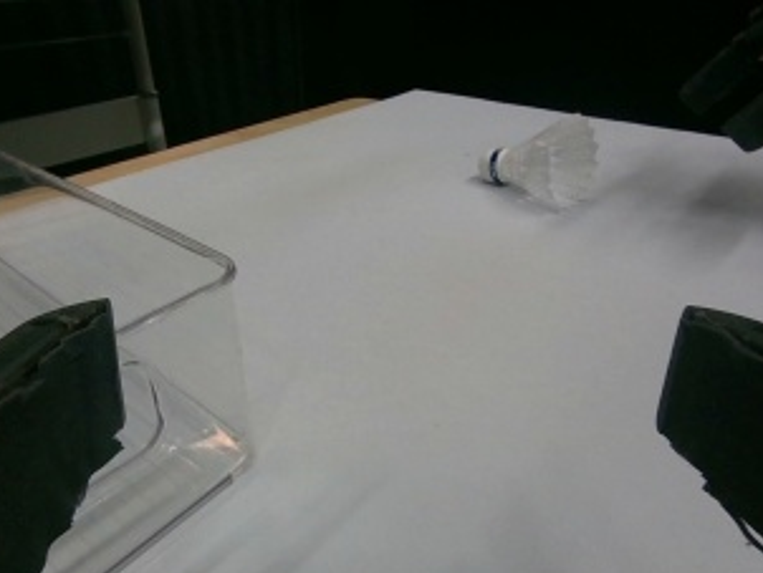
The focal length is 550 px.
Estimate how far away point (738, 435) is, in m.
0.07
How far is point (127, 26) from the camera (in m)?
1.38
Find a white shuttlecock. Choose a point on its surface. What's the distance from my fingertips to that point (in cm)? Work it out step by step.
Where the fingertips would meet: pixel (385, 339), depth ≈ 11.4 cm
White shuttlecock: pixel (549, 160), depth ≈ 37.9 cm
Ahead = object depth - fingertip depth = 37.9 - 11.4 = 26.5 cm
Right of the fingertips ≈ 13.6 cm
Down from the fingertips ≈ -10.7 cm
Total distance = √(ahead² + right² + down²) = √(26.5² + 13.6² + (-10.7)²) = 31.6 cm
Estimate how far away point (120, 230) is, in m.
0.20
